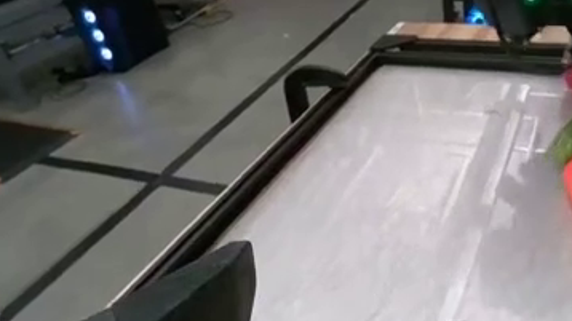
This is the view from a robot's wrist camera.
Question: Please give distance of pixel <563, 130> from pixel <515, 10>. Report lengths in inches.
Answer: around 6.0 inches

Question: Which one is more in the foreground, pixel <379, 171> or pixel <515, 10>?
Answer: pixel <515, 10>

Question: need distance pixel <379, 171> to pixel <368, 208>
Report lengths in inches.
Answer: around 2.4 inches

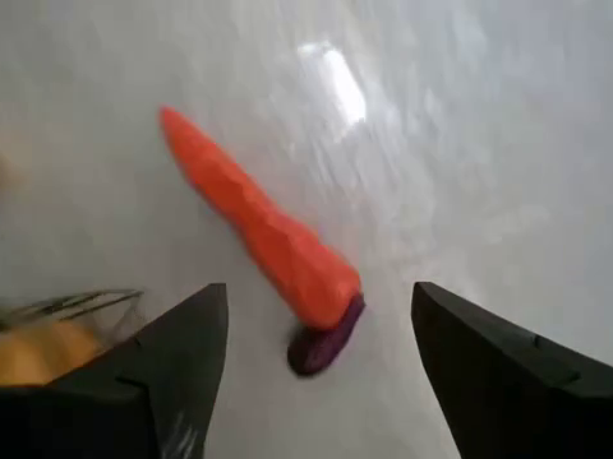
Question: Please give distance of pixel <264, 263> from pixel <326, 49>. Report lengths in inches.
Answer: around 5.1 inches

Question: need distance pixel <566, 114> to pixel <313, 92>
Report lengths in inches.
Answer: around 5.9 inches

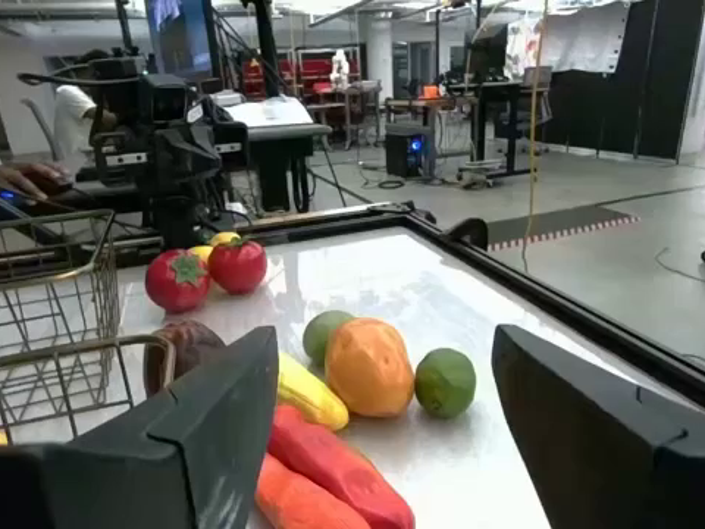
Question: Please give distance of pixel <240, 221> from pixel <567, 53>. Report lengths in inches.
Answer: around 231.5 inches

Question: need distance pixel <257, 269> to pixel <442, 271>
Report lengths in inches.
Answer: around 9.7 inches

